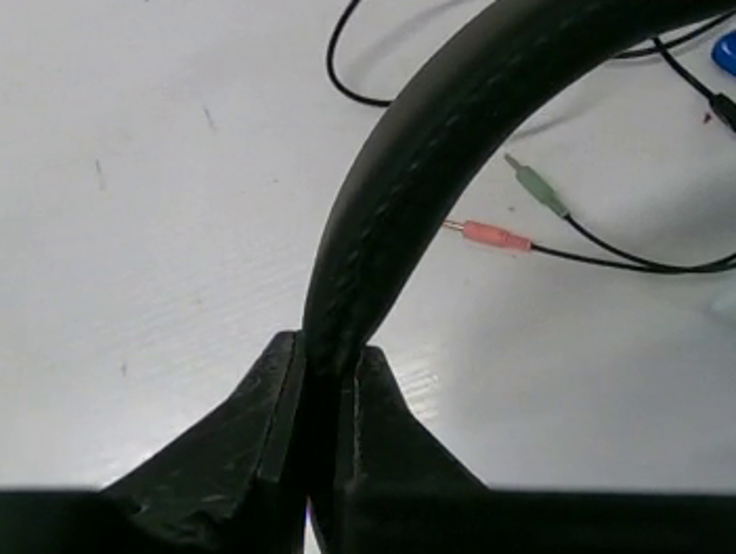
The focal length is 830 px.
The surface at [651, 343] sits 15 inches from the camera.
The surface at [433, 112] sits 4 inches from the camera.
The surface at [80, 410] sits 16 inches from the camera.
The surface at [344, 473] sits 3 inches from the camera.
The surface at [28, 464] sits 16 inches from the camera.
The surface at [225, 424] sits 4 inches from the camera.
